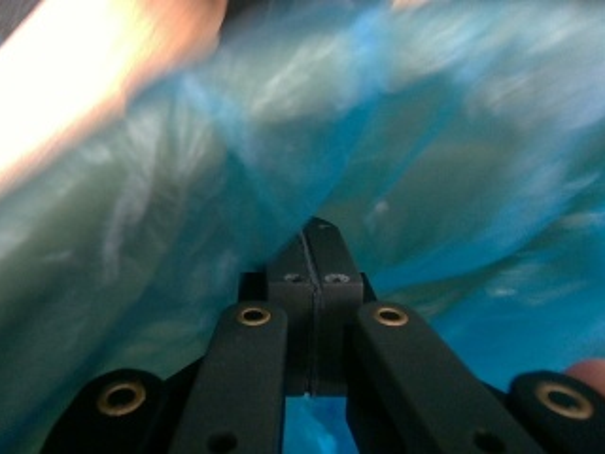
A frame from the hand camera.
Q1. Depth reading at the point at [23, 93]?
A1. roughly 20.7 centimetres

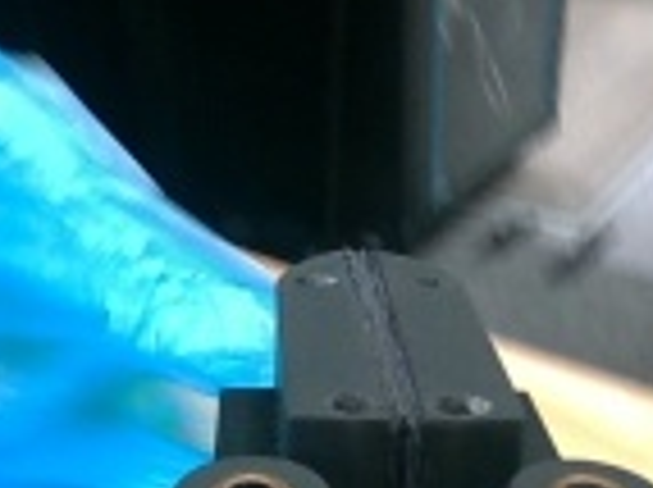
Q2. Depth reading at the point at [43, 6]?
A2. roughly 140.3 centimetres

